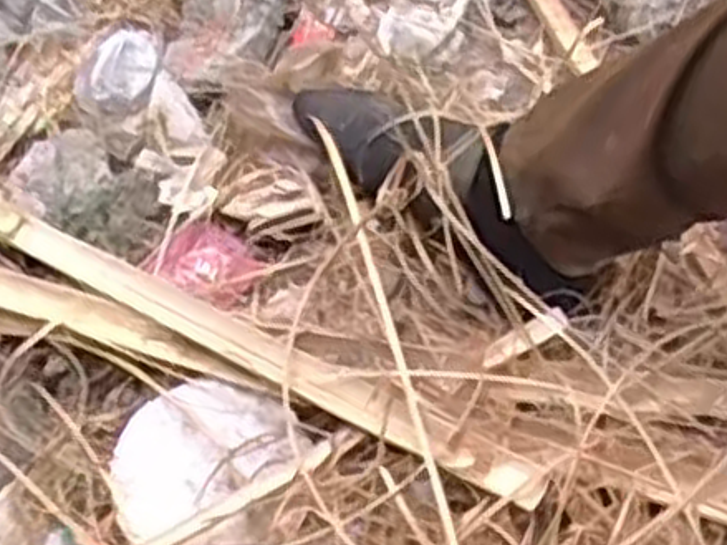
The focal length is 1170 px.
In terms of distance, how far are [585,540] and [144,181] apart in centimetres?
40.0

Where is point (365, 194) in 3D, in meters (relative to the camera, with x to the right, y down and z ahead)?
(0.002, -0.053, 0.799)

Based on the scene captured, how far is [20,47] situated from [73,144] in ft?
0.391

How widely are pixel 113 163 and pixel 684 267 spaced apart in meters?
0.413

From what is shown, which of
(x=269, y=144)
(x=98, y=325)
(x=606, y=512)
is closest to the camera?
(x=606, y=512)

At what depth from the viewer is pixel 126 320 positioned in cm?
78.6

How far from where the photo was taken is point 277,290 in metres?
0.813

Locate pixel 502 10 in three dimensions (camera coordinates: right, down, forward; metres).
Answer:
(0.109, -0.206, 0.912)

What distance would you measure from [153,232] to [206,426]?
0.543 feet

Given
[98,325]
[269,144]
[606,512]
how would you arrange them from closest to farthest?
[606,512] → [98,325] → [269,144]

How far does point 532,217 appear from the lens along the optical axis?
0.698 m

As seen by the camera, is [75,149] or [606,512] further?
[75,149]

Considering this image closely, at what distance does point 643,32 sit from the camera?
86.8 cm

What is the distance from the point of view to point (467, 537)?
685 mm

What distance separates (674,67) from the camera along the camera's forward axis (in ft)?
1.983

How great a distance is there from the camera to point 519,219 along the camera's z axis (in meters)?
0.705

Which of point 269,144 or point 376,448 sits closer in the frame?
point 376,448

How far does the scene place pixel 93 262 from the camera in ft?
2.626

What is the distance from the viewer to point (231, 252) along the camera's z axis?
0.832 m

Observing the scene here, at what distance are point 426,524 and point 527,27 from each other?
405 mm

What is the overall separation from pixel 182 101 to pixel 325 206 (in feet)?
0.442

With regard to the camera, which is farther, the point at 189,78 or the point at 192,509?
the point at 189,78

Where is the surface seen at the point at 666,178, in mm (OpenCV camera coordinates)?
(166, -52, 626)
